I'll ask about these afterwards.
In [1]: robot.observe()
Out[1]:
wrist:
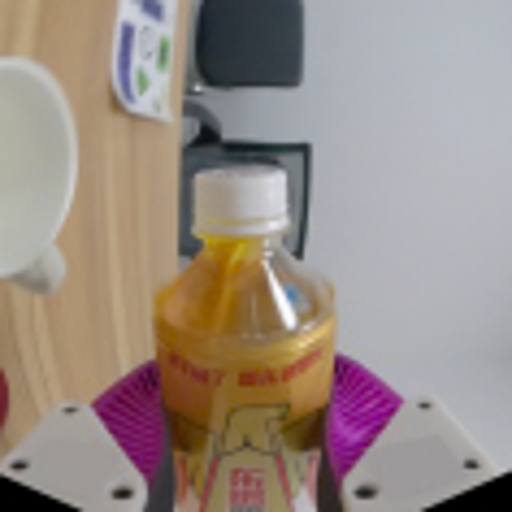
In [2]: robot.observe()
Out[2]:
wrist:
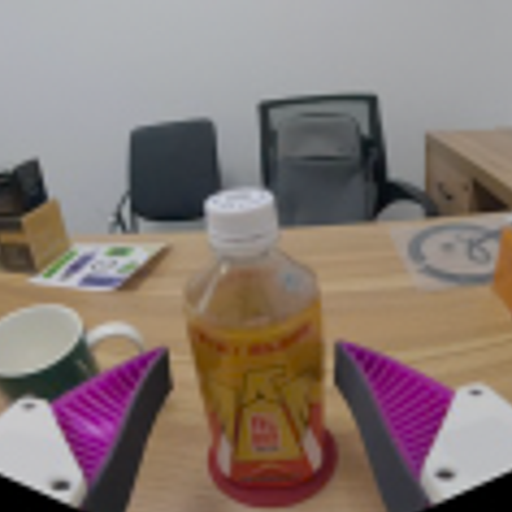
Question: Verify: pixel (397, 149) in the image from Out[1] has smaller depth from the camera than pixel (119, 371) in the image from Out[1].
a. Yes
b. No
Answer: b. No

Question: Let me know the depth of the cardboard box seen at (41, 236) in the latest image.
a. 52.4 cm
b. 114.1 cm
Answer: a. 52.4 cm

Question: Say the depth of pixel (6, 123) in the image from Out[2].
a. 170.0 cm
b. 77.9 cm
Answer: a. 170.0 cm

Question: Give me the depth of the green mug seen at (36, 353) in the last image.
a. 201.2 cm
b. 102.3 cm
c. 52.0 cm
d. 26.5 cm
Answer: d. 26.5 cm

